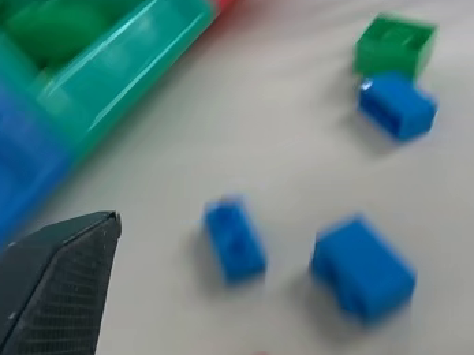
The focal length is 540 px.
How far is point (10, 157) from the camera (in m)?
0.190
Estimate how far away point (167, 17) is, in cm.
26.1
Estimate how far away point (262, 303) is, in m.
0.186
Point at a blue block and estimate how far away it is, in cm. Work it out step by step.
Location: (366, 273)
Endpoints: (323, 232), (396, 308)
Size in the image = √((396 - 323)² + (308 - 232)²) = 105 px
Real size ≈ 3.6 cm
Distance = focal length · real size / size in the image = 540 · 3.6 / 105 = 18.5 cm
